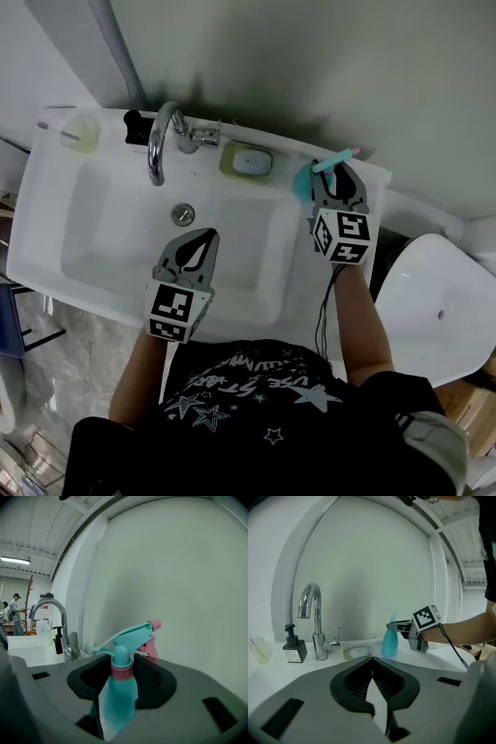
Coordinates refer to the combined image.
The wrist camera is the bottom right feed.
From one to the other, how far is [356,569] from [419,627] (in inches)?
19.09

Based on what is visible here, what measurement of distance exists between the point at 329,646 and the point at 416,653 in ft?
1.378

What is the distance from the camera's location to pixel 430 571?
2.280 feet

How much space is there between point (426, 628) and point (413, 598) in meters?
0.558

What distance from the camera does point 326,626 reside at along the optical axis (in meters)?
0.400

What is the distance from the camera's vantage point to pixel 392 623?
1.005 feet

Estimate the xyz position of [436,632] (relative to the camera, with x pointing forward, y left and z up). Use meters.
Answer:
(0.184, -0.200, -0.037)

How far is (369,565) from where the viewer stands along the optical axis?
0.445 meters

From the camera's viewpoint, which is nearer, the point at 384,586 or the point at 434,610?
the point at 434,610

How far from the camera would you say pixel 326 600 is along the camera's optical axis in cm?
37.9

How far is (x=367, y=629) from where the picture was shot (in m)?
0.514

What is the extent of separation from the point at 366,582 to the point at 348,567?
5.94 inches

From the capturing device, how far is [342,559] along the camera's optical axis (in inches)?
14.51

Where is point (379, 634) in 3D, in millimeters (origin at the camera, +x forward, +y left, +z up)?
(560, -55, -111)

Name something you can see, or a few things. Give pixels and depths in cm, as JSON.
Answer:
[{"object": "bottle", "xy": [389, 641], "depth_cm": 31.1}]

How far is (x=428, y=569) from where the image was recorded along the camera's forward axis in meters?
0.677

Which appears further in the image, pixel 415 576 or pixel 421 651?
pixel 415 576
